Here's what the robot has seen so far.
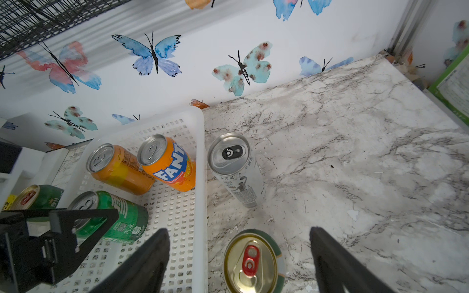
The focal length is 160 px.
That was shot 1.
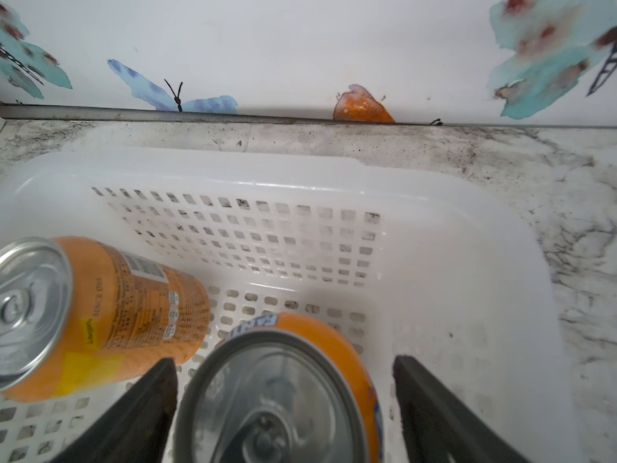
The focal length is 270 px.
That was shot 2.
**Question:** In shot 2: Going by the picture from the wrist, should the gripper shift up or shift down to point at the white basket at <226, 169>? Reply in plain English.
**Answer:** Up, in the image.

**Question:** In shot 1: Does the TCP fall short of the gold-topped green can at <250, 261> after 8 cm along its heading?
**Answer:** No

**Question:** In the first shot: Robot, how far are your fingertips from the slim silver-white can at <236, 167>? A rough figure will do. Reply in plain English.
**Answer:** It measures 9 cm.

